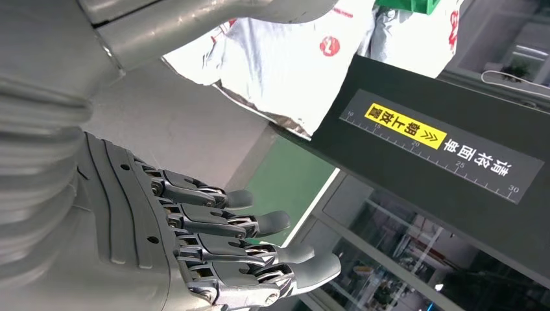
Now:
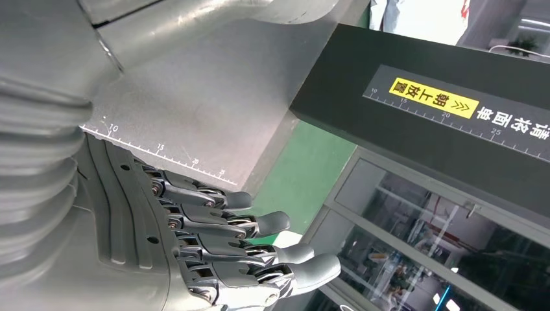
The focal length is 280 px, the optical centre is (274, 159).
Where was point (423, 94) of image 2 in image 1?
[396, 121]
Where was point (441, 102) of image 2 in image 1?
[412, 130]
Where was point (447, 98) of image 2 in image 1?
[418, 127]
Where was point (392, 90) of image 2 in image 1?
[367, 115]
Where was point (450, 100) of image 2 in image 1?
[420, 129]
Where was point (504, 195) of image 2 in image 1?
[463, 228]
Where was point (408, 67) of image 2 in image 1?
[384, 94]
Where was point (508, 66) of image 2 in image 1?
[476, 102]
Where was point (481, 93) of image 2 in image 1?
[450, 126]
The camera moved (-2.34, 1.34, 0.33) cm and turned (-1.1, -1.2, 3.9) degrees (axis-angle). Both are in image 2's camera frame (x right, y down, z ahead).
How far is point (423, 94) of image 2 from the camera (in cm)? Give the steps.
In image 1: (396, 121)
Lens distortion: small
With the camera's turn undone = (396, 121) rotated by (1.1, 1.2, -3.9) degrees = (400, 107)
Disparity in x = 400 - 423 = -23 px
Pixels from centre = 400 - 274 = 126 px
Depth = (focal length * move right - pixels from centre * move ahead) / disparity = (280 * (-2.34) - 126 * 0.33) / (-23) = (-655.2 - 41.58) / (-23) = -696.78 / (-23) = 30.3 cm
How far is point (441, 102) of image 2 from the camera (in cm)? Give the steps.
In image 1: (412, 130)
Lens distortion: small
With the camera's turn undone = (412, 130) rotated by (1.1, 1.2, -3.9) degrees = (417, 115)
Disparity in x = 417 - 441 = -24 px
Pixels from centre = 417 - 274 = 143 px
Depth = (focal length * move right - pixels from centre * move ahead) / disparity = (280 * (-2.34) - 143 * 0.33) / (-24) = (-655.2 - 47.19) / (-24) = -702.39 / (-24) = 29.3 cm
